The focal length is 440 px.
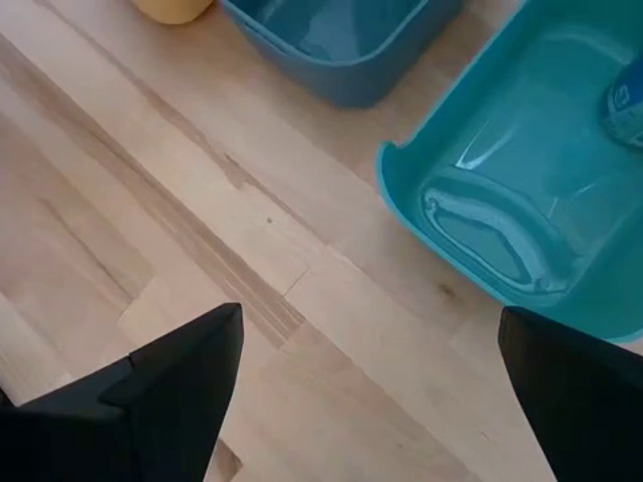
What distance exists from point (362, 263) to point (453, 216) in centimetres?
6.5

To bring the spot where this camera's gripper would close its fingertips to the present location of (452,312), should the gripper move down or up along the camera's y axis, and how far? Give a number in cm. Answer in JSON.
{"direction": "down", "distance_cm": 2.5}

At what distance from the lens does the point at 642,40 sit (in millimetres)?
261

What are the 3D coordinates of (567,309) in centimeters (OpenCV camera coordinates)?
(14.0, 3.9, 24.3)

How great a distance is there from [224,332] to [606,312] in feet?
0.65

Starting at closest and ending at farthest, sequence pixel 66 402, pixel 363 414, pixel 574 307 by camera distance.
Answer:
pixel 66 402
pixel 574 307
pixel 363 414

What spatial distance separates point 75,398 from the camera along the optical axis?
0.06m

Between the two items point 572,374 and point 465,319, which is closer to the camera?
point 572,374

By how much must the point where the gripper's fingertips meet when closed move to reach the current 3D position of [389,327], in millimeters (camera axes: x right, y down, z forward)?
(29, 35, 164)

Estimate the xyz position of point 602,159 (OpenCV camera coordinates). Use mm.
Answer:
(175, -50, 265)

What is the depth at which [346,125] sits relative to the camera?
0.995ft

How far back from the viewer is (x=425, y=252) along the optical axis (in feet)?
0.91

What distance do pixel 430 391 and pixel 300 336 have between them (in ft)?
0.29

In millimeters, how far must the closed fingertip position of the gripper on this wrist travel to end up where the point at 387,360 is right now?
172

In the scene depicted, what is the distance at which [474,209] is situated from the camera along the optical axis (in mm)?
274

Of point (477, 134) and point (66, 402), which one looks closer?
point (66, 402)

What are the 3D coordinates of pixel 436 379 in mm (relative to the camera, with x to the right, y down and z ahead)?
(70, 84, 262)

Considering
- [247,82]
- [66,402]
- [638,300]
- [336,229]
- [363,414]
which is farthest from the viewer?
[247,82]

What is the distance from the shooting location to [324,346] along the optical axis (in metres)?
0.28

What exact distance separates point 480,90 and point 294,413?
0.768ft

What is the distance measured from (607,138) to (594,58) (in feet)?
0.18

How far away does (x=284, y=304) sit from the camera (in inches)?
11.29

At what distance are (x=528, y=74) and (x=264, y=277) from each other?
22.1cm

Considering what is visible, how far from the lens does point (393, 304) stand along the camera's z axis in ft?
0.90

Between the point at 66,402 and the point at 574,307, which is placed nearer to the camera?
the point at 66,402

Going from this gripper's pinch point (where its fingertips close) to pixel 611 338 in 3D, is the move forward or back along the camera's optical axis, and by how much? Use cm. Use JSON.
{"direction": "forward", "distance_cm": 6.9}

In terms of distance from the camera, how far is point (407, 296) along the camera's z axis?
0.899ft
